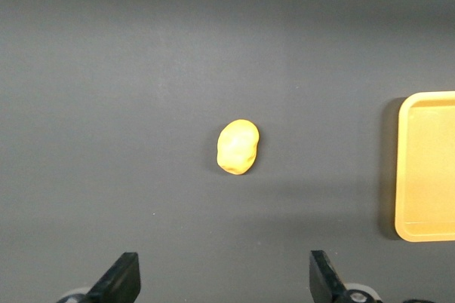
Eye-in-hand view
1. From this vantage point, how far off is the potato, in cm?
Approximately 46.9cm.
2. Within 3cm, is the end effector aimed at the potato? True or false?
False.
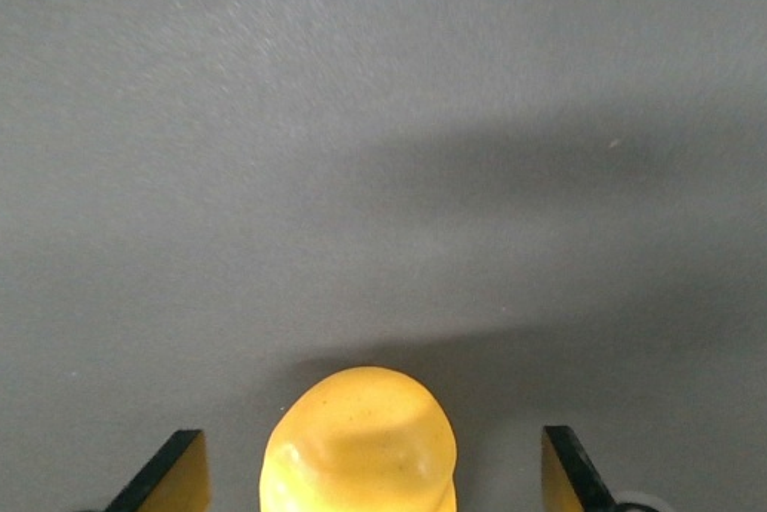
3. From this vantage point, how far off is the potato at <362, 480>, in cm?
Approximately 17.1cm.
